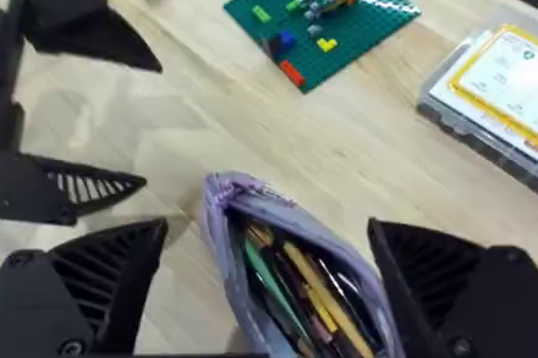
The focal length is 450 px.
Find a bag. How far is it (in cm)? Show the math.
Pixel: (237, 194)
Edges: (240, 323), (352, 248)
Apparent span = sqrt((352 - 240)**2 + (323 - 248)**2) = 135 px
Actual span ~ 9.3 cm
Depth = focal length * actual span / apparent span = 450 * 9.3 / 135 = 31.0 cm
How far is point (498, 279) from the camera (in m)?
0.130
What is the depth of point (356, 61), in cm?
47.7
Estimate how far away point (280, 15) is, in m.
0.509
